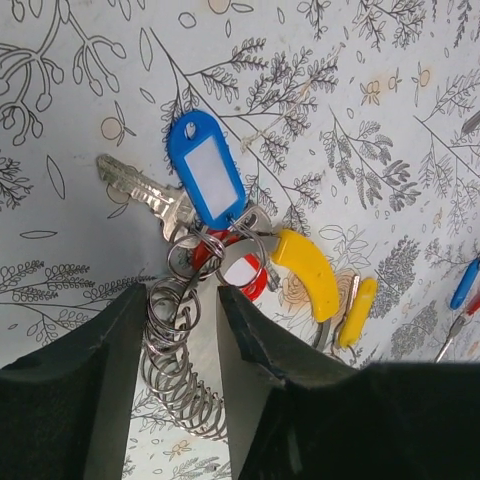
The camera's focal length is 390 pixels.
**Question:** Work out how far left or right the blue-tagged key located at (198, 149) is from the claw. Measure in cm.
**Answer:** right 0.7

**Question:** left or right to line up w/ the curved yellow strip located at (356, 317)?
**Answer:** right

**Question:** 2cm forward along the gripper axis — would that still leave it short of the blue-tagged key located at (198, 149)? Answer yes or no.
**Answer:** Yes

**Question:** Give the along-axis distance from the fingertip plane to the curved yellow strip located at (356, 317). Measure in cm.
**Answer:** 4.0

